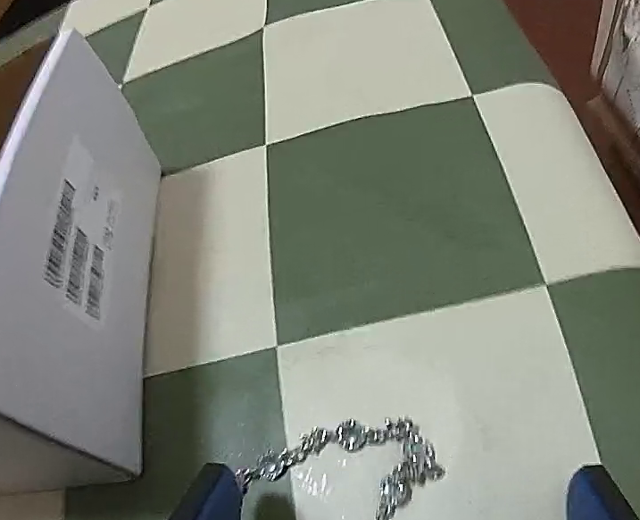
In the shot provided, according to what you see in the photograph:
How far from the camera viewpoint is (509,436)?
0.121m

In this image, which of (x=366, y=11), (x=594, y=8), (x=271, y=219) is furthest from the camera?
(x=594, y=8)

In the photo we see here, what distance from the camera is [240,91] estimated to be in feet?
0.724

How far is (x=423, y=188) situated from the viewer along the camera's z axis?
0.552 ft

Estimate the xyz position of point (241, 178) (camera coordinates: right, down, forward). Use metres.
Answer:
(-0.028, -0.029, 0.192)

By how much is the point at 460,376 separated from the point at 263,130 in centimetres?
11.9

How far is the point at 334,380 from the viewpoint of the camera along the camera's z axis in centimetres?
14.2

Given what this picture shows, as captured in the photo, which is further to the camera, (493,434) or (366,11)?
(366,11)

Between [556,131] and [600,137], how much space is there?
0.657m

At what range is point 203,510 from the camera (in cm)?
9.1

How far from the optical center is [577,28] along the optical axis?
86.9 centimetres

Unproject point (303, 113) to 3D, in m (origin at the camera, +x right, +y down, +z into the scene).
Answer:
(-0.007, -0.055, 0.202)

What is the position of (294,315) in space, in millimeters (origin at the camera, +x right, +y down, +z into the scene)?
(-7, 16, 156)

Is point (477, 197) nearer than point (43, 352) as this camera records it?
No

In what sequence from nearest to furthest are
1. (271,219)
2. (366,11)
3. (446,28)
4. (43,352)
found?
(43,352), (271,219), (446,28), (366,11)

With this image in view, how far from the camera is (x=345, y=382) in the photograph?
0.461 ft

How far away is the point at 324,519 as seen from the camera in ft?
0.403

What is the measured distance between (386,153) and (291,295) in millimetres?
58

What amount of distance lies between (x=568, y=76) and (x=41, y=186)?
0.871m

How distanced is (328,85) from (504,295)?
112 mm

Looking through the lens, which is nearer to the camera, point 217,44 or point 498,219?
point 498,219

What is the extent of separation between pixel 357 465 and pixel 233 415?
1.48 inches

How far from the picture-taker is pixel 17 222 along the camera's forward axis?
115 millimetres
